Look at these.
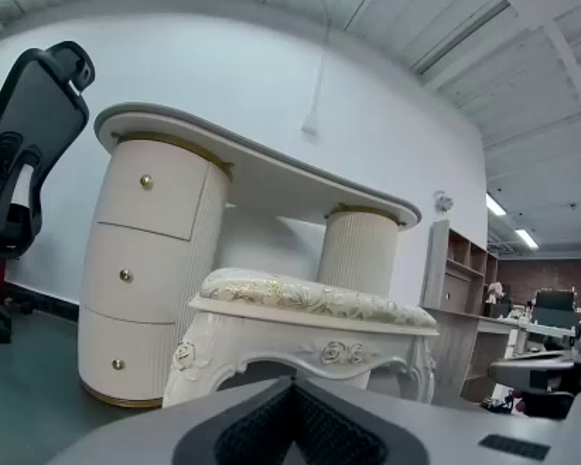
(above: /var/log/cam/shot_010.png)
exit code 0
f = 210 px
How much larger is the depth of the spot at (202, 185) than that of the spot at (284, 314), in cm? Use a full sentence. Behind the spot at (284, 314), at a greater camera distance, sits the spot at (202, 185), by 33.5 cm.
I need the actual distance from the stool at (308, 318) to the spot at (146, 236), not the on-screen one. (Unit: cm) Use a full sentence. distance from the stool at (308, 318) to the spot at (146, 236) is roughly 43.1 cm
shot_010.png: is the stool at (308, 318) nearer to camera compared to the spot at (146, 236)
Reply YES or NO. YES
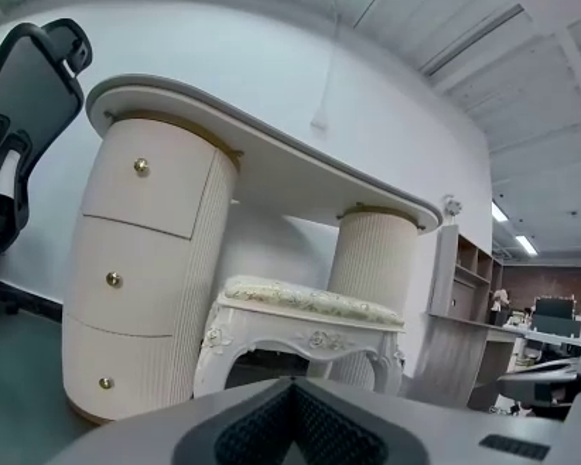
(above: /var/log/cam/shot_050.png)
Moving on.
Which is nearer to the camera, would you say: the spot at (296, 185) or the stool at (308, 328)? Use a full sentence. Of the two, the spot at (296, 185) and the stool at (308, 328), the one nearest the camera is the stool at (308, 328).
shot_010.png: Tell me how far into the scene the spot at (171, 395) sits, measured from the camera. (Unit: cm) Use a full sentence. Measured from the camera, the spot at (171, 395) is 14.8 cm away.
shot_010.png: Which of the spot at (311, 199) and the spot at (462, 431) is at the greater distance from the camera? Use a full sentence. In terms of distance to the camera, between the spot at (311, 199) and the spot at (462, 431) the larger belongs to the spot at (311, 199).
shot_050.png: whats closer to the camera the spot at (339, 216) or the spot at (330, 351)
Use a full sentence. Between the spot at (339, 216) and the spot at (330, 351), the lens is nearest to the spot at (330, 351).
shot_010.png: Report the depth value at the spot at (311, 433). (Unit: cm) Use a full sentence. The camera is separated from the spot at (311, 433) by 7.0 cm.
